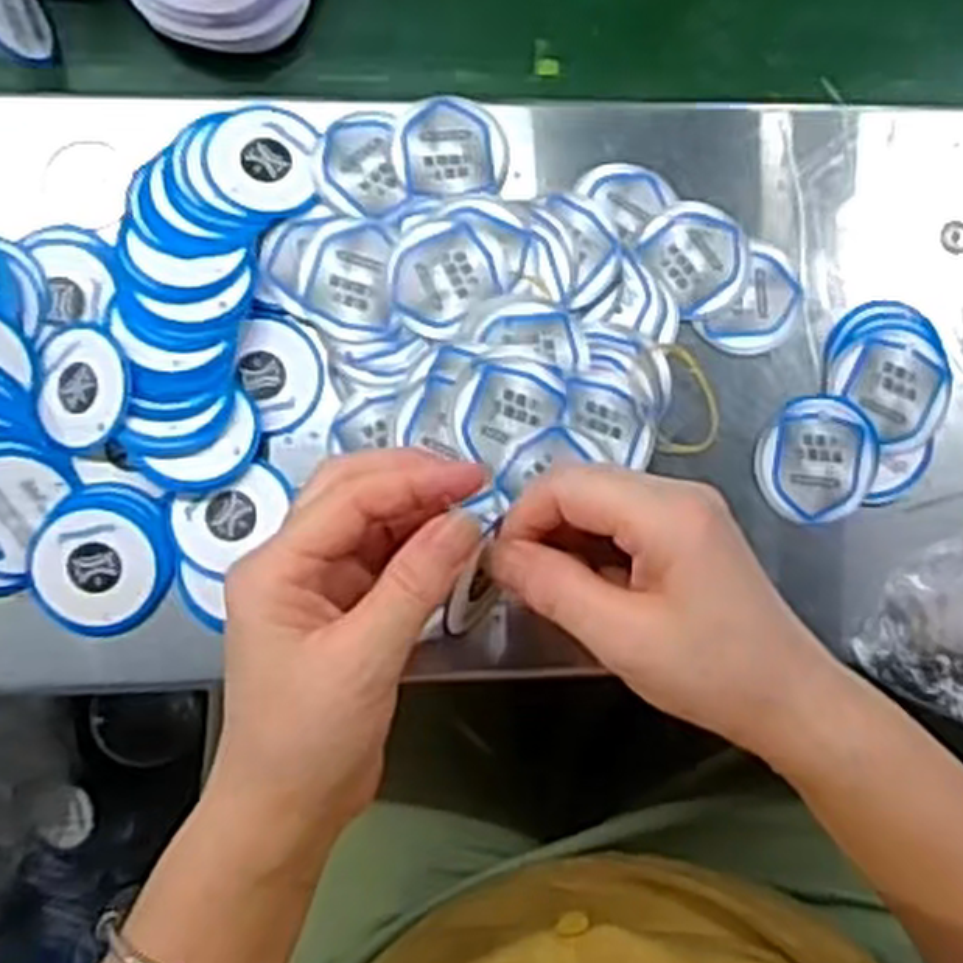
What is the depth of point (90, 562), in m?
0.46
